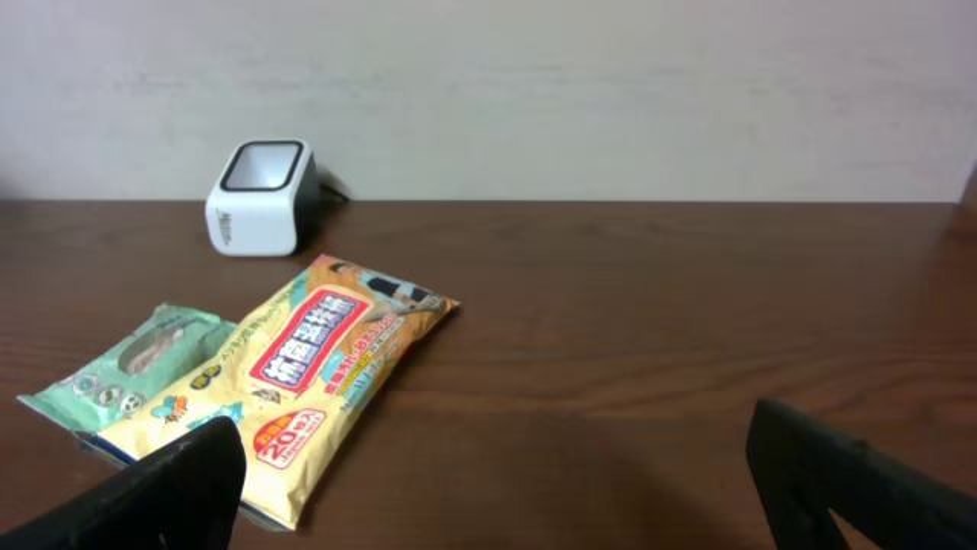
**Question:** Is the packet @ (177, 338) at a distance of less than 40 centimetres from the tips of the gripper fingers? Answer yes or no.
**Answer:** yes

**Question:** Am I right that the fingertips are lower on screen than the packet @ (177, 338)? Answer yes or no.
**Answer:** yes

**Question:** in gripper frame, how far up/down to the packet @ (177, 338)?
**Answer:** down: 10.4 centimetres

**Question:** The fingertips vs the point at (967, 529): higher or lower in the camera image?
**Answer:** higher

